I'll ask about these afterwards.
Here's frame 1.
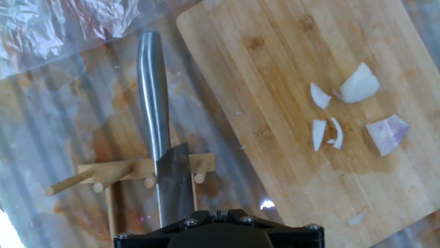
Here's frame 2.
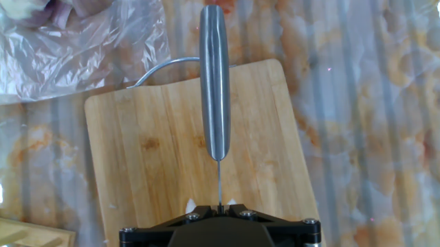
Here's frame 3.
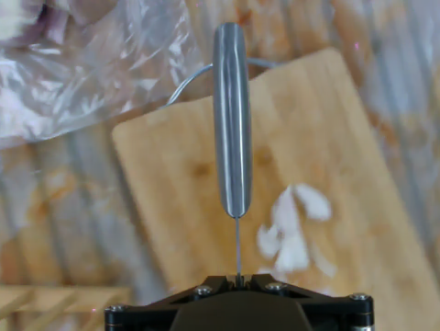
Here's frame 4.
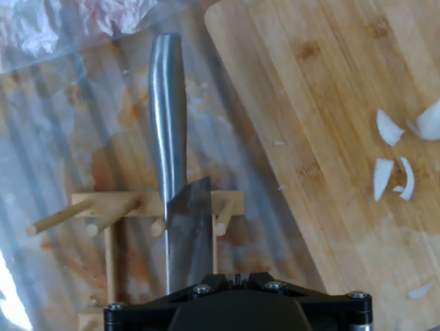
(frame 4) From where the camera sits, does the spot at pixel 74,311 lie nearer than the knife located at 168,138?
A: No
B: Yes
A
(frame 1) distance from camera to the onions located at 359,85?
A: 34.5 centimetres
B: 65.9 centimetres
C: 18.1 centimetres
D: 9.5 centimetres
A
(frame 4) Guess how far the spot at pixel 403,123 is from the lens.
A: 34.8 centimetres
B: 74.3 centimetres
A
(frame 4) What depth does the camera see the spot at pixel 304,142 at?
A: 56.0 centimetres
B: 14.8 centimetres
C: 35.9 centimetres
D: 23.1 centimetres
C
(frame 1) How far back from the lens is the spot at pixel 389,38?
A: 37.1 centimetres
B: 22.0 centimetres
A
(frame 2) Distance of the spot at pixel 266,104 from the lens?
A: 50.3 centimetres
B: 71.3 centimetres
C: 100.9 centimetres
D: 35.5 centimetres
D
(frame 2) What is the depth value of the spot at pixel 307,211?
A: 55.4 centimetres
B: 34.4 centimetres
B
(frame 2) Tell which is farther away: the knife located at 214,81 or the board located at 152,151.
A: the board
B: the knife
A
